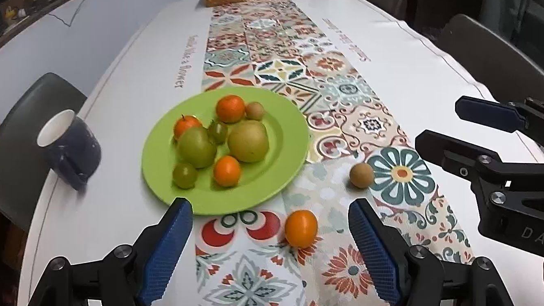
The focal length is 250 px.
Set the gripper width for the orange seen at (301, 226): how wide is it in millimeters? That'd be about 30 mm.
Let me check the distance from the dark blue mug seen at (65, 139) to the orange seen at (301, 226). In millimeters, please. Just about 315 mm.
